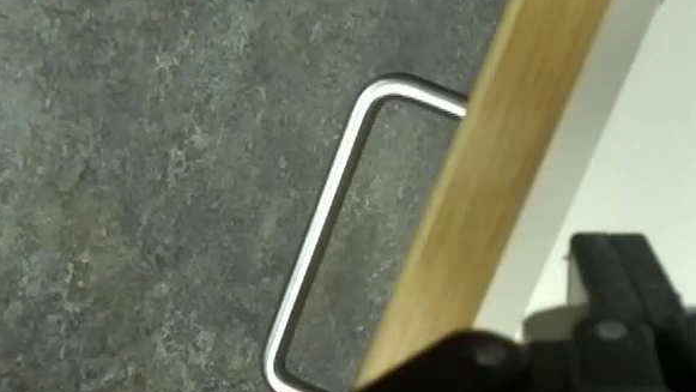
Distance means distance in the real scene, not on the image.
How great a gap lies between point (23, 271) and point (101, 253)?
0.377ft

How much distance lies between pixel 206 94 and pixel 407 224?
29.7 centimetres

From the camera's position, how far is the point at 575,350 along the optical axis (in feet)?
0.396

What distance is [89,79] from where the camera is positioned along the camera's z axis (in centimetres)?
114.1

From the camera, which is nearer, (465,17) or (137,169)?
(465,17)

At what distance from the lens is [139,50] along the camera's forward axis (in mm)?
1117

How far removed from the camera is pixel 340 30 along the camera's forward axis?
105.4 cm

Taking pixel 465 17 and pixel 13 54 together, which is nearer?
pixel 465 17

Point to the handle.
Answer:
(318, 233)

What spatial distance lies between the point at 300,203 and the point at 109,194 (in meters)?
0.251

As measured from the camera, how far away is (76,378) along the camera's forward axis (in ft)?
4.056

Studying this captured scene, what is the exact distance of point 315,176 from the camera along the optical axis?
1100 millimetres

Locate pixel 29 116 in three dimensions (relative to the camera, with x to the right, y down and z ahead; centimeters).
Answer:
(-40.2, -10.2, 117.0)

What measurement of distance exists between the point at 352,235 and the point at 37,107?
43.4 cm

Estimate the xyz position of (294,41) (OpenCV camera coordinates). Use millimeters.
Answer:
(-63, -187, 1070)

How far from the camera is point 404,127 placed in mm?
1060

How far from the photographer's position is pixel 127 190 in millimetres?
1161
